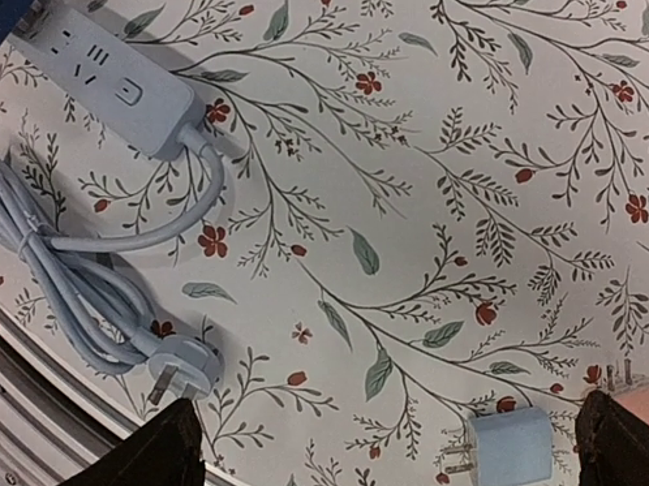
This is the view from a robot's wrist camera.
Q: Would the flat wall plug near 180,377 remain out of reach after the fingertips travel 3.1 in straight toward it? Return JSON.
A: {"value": true}
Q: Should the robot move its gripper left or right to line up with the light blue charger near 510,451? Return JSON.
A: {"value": "right"}
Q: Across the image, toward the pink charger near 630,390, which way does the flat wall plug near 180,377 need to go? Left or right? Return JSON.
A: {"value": "right"}
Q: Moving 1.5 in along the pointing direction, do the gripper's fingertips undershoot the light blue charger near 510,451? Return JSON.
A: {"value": true}
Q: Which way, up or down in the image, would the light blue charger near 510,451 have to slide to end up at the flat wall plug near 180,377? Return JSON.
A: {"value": "up"}
